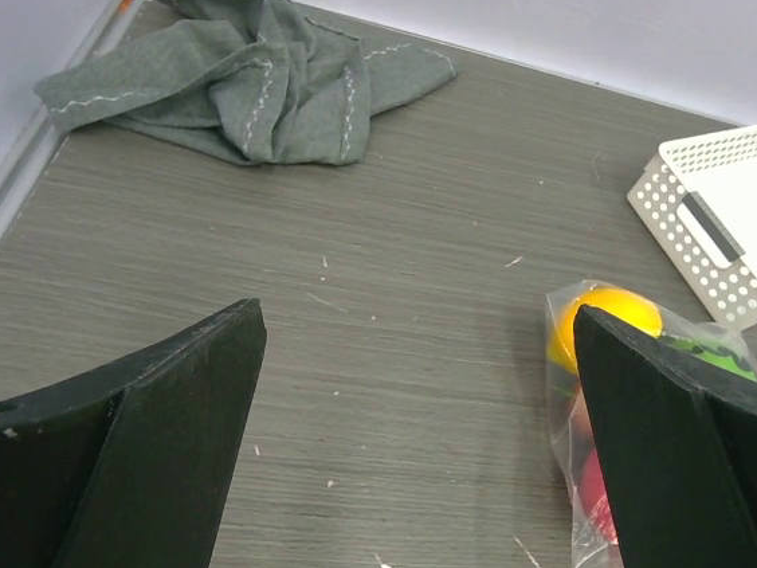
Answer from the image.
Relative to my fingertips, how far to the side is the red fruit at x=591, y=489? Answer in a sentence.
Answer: The arm's lateral step to align the jaws with the red fruit at x=591, y=489 is 4.7 in to the right.
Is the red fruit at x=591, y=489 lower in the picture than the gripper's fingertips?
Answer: Yes.
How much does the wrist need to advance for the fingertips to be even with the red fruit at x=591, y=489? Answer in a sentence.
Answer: Ignoring sideways offset, the red fruit at x=591, y=489 is ahead of the fingertips along the gripper's axis by 1.0 in.
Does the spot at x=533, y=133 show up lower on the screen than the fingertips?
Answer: No.
